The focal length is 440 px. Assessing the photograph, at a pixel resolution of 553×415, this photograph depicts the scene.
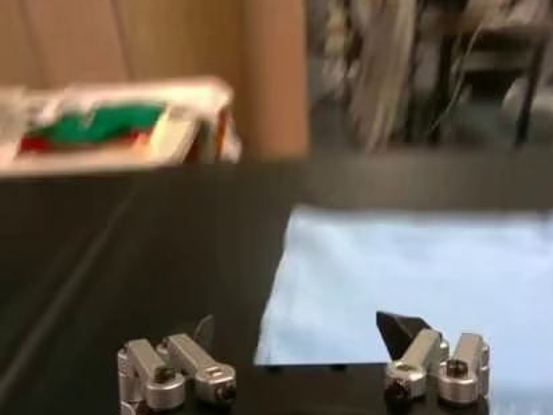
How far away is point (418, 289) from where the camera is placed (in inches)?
15.94

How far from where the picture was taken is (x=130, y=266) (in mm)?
470

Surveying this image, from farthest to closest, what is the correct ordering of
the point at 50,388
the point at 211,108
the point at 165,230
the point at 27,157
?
the point at 211,108
the point at 27,157
the point at 165,230
the point at 50,388

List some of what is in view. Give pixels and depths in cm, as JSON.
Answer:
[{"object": "shirt", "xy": [481, 293], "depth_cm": 39.4}]

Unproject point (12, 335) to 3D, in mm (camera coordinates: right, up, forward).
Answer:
(-236, -114, 391)

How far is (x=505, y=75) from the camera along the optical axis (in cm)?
361.2

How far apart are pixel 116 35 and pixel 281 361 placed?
163.6cm

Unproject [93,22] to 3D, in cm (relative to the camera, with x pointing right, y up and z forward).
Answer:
(-69.3, 69.8, 168.0)

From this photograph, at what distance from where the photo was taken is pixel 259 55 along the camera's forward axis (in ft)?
5.896

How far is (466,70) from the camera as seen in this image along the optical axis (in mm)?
3718

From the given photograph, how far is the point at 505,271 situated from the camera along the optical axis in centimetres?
41.7

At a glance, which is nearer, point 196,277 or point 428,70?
point 196,277

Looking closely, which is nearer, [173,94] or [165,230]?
[165,230]

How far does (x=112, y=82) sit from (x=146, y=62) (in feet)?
0.568

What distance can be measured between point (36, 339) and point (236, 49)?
1693 mm

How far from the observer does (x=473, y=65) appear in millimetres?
3680

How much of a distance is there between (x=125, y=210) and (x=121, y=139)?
22.3 cm

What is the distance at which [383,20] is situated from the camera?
255.6 cm
